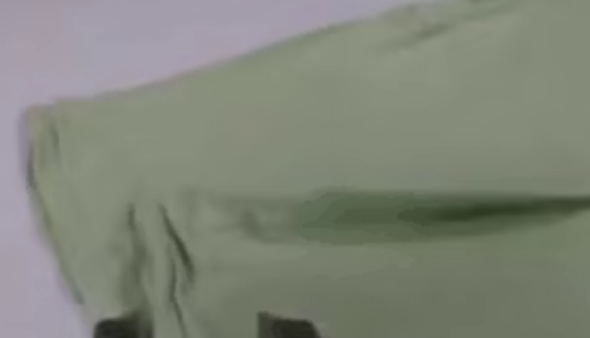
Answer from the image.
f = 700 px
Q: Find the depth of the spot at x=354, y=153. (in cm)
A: 41.1cm
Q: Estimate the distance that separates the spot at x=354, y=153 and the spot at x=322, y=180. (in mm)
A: 32mm
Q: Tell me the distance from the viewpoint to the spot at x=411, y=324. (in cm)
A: 32.0cm
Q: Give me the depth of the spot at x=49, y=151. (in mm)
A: 418mm
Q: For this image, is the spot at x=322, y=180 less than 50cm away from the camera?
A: Yes
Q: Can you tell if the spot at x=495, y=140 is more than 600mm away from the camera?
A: No
